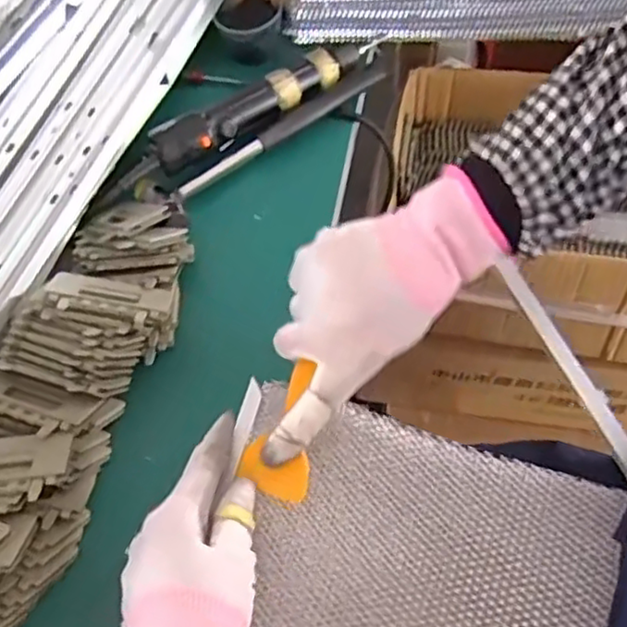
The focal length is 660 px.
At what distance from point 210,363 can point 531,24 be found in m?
0.417

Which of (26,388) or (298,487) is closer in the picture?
(298,487)

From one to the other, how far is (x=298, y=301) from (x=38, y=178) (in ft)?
0.787

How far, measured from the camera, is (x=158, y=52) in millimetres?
582

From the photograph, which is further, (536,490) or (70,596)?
(70,596)

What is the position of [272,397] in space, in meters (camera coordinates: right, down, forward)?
(-0.027, 0.054, 0.426)

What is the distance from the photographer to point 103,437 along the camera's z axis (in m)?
0.466

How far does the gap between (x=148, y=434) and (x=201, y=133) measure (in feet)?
0.808

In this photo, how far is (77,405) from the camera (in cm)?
43.9

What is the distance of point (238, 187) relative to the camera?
0.563 metres

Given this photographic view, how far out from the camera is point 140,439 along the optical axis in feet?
1.568

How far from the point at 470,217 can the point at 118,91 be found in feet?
1.071

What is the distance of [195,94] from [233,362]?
27.2 cm

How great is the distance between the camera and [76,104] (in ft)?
1.741

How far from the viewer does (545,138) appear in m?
0.374

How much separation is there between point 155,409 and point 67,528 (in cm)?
10.5

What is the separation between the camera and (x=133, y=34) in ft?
1.882

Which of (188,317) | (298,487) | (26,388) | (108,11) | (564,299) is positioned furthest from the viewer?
(564,299)

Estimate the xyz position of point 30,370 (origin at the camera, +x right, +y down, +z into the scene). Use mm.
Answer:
(-191, 38, 439)

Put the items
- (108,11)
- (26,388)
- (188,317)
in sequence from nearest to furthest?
1. (26,388)
2. (188,317)
3. (108,11)

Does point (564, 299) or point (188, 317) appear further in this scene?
point (564, 299)

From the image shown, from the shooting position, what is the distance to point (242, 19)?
64.4 centimetres

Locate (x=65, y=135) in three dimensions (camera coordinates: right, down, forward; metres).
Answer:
(-0.195, -0.139, 0.519)
